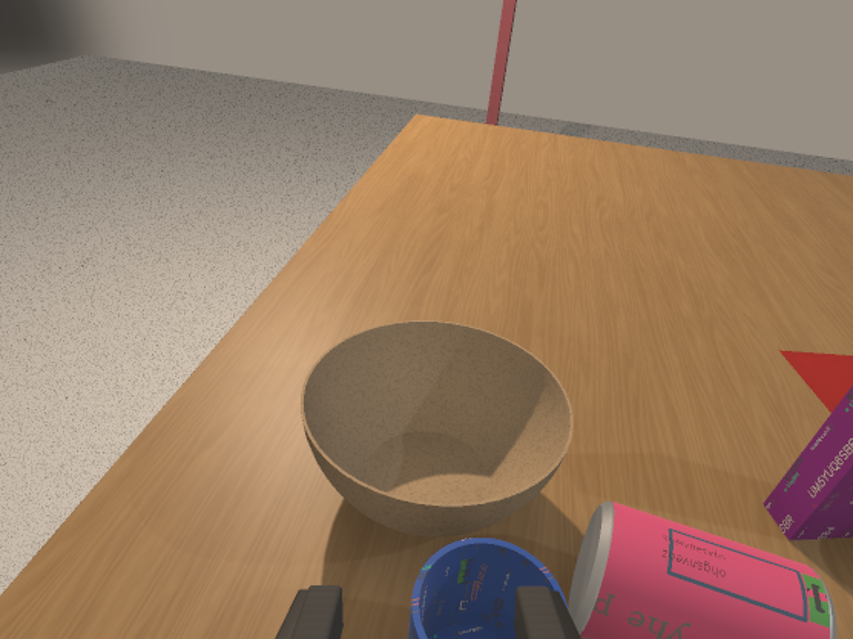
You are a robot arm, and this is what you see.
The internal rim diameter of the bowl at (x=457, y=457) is 0.162 meters.
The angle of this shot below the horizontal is 33°.
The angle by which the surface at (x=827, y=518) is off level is 90°.
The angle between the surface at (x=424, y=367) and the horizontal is 66°.
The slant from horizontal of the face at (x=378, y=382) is 63°.
